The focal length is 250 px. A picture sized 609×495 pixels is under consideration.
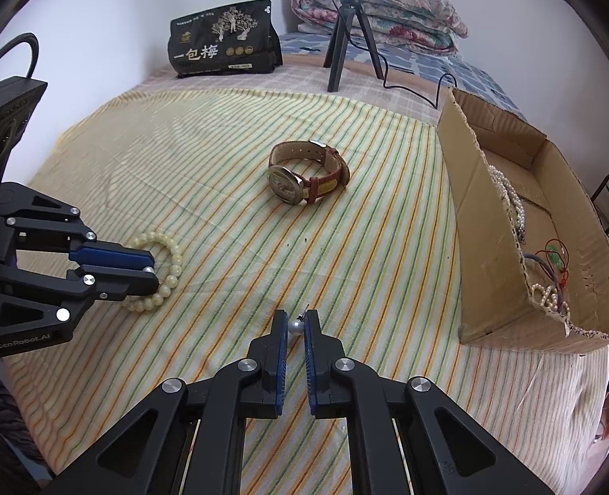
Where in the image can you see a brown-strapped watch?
(307,180)

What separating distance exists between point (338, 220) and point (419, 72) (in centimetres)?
61.7

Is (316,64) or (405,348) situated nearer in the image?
(405,348)

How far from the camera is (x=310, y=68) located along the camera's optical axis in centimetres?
37.0

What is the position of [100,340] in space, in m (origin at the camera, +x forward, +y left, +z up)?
(0.113, 0.136, -0.062)

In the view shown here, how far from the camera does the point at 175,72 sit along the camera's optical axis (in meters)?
0.412

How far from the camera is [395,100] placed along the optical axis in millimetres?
292

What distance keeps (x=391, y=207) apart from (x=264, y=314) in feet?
0.377

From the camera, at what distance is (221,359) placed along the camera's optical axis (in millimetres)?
115

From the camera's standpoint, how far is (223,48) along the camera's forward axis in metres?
0.326

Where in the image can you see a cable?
(435, 106)

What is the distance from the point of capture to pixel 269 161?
0.567 ft

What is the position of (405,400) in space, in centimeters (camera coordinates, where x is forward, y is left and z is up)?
(6.3, -3.3, -4.8)

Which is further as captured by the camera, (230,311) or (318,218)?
(318,218)

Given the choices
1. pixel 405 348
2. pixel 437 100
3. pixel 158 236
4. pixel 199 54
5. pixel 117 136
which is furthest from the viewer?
pixel 199 54

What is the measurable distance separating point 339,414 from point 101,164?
1.126 feet

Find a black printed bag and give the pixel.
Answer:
(224, 39)

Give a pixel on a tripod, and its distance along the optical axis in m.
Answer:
(341,44), 0.269 m

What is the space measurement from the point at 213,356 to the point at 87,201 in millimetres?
223

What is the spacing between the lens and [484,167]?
115 millimetres

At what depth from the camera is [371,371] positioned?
0.243 ft

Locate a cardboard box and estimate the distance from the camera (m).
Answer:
[460,212], 0.157 m
